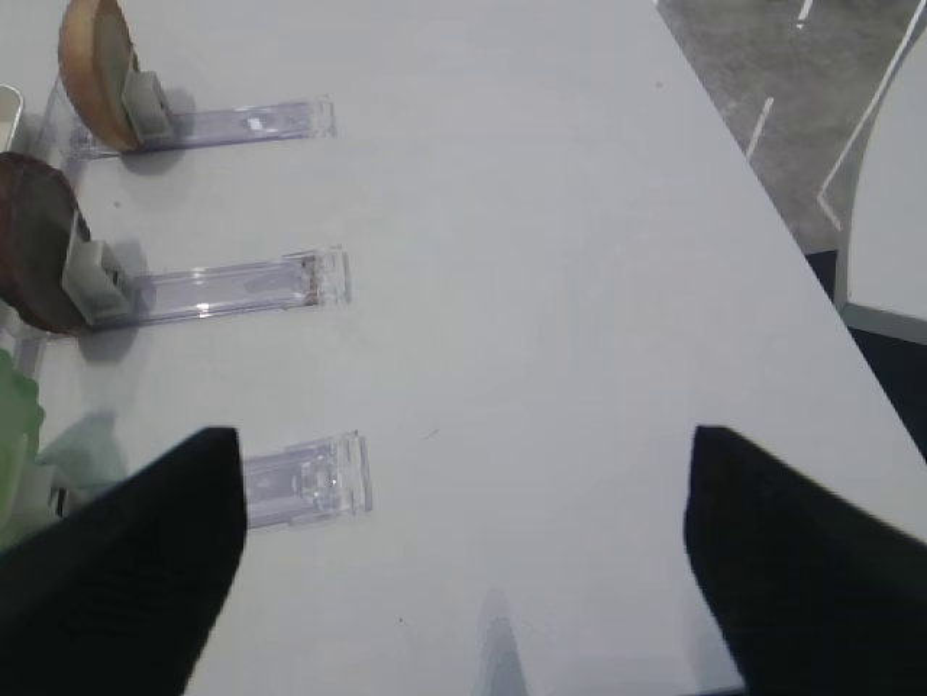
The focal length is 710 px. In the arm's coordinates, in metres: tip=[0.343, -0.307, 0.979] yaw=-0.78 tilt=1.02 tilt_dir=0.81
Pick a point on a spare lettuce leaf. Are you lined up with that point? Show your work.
Spare lettuce leaf: at (13, 415)
Spot straight below the gripper: (470, 693)
Offset right in the picture ≈ -0.192 m
Offset up in the picture ≈ 0.096 m
Picture right, in the arm's axes = (cos(yaw), sin(yaw)) = (cos(-0.78), sin(-0.78)) = (0.711, -0.703)
Picture up, in the arm's axes = (-sin(yaw), cos(yaw)) = (0.703, 0.711)
Move = offset right × picture right + offset up × picture up = -0.192 × (0.711, -0.703) + 0.096 × (0.703, 0.711) = (-0.069, 0.203) m
Target = tip + move = (0.343, -0.307) + (-0.069, 0.203) = (0.274, -0.104) m
Distance to move = √((-0.069)² + 0.203²) = 0.214 m
Lined up (within 0.02 m)? 0.214 ≥ 0.02, so no
